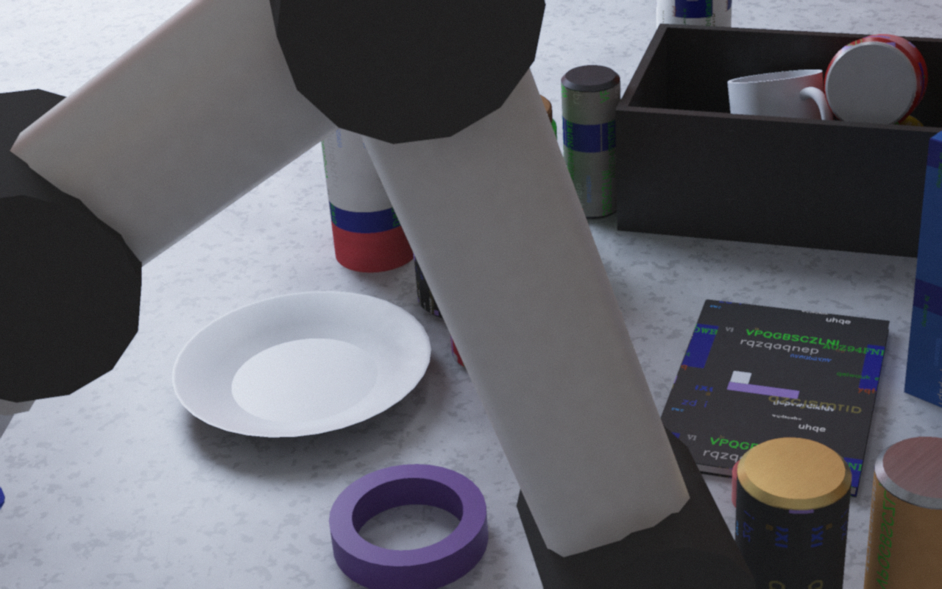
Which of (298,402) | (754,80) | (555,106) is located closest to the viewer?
(298,402)

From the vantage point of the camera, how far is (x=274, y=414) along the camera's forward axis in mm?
1193

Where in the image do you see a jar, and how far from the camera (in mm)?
[876,80], 1324 mm

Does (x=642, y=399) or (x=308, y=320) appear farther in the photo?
(x=308, y=320)

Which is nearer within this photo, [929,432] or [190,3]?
[190,3]

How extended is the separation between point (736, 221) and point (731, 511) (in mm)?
373

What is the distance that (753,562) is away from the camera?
92.1cm

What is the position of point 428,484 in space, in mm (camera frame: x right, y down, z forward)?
(-30, 133, 1083)

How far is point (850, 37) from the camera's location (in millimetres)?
1450

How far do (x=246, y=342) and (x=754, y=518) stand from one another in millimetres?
515

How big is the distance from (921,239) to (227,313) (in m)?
0.56

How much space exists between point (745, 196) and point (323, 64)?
819 millimetres

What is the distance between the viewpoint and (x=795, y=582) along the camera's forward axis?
2.997ft

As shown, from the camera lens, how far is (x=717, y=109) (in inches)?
60.14

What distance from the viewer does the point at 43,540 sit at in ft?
3.57

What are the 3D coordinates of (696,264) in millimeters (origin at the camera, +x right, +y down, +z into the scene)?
(196, -26, 1350)

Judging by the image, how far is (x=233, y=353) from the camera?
126.0cm

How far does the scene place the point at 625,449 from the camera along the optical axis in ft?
2.42
